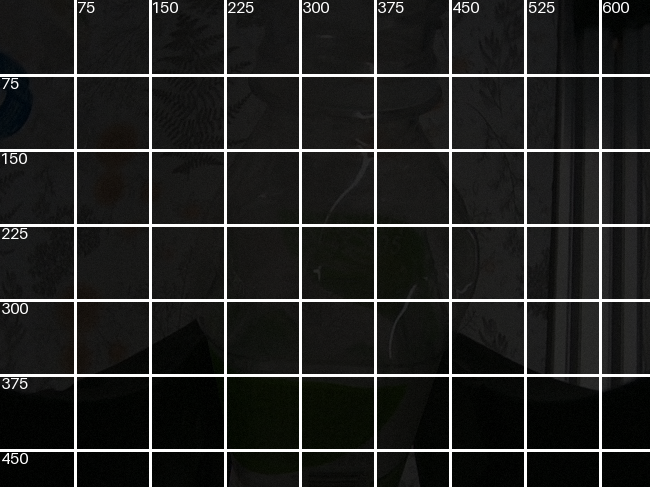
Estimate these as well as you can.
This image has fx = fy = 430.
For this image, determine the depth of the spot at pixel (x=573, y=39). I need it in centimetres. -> 36 cm.
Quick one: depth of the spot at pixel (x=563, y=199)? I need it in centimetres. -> 34 cm.
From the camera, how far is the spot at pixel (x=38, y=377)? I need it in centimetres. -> 35 cm.
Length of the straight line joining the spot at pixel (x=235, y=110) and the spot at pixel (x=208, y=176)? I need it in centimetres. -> 6 cm.
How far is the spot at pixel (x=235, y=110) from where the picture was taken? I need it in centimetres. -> 38 cm.
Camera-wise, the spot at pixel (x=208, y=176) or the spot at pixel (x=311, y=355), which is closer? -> The spot at pixel (x=311, y=355).
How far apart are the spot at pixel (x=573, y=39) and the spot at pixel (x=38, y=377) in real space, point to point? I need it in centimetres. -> 53 cm.
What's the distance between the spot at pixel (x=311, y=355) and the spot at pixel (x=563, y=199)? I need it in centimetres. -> 32 cm.
